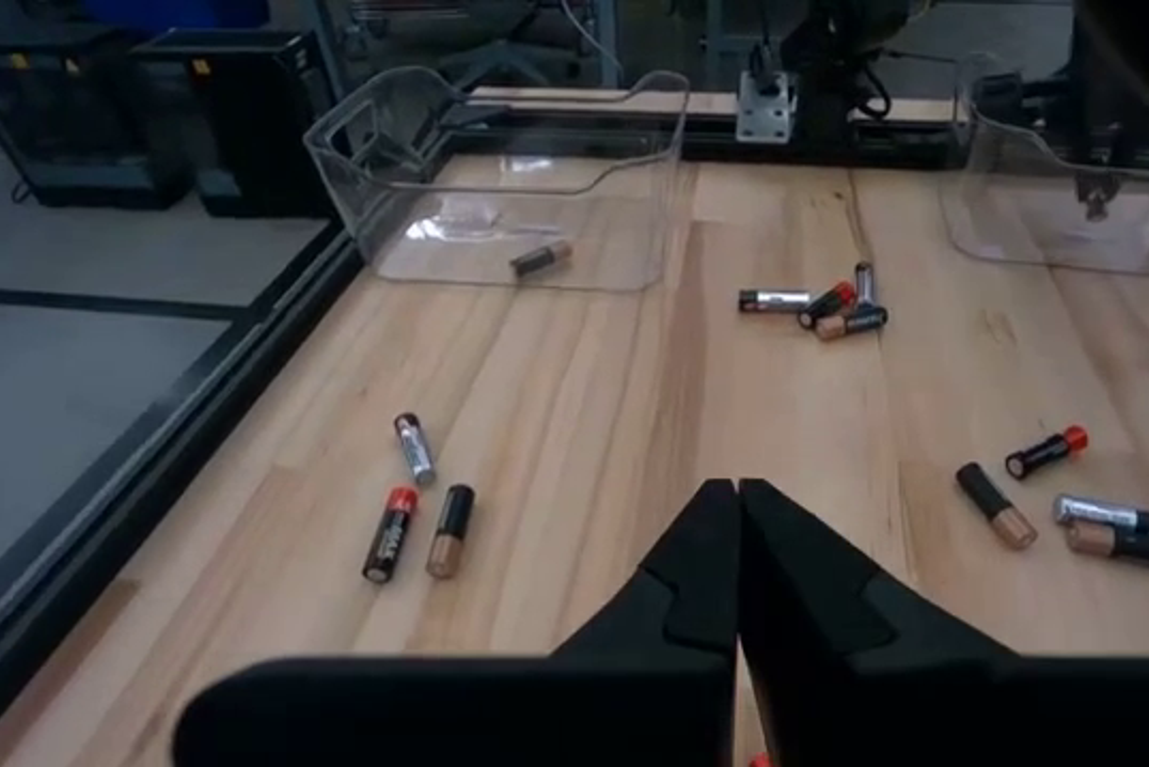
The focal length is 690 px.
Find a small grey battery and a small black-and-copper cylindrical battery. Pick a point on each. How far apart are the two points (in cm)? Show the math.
Small grey battery: pixel (1077, 509), depth ~ 34.1 cm
Small black-and-copper cylindrical battery: pixel (385, 554), depth ~ 32.5 cm
Offset across the image ~ 33.7 cm
Depth offset = 34.1 - 32.5 = 1.6 cm
Total distance = sqrt(offset across the image**2 + depth offset**2) = sqrt(33.7**2 + 1.6**2) = 33.7 cm
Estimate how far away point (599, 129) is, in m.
0.691
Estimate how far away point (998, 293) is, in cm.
49.8
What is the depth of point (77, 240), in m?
2.198
